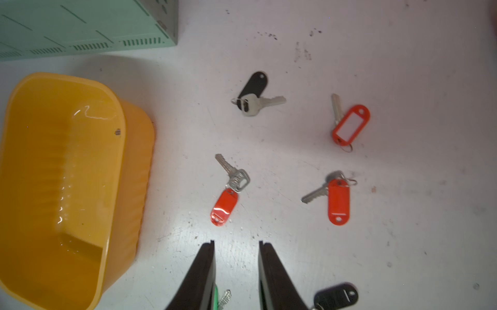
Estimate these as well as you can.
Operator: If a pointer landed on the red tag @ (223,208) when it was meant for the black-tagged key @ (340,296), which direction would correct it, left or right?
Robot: Right
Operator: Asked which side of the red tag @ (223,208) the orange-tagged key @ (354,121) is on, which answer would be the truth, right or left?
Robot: Right
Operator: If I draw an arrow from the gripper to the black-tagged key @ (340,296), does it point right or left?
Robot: Right
